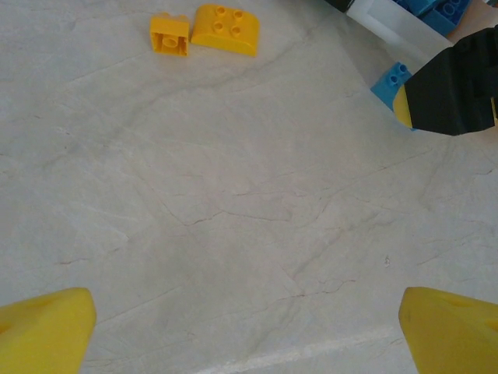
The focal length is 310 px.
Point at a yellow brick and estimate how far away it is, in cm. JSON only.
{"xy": [222, 27], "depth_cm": 27.1}
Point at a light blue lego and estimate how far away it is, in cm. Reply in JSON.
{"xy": [386, 89], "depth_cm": 30.0}
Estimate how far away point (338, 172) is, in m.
0.294
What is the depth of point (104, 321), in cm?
24.1
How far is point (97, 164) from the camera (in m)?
0.257
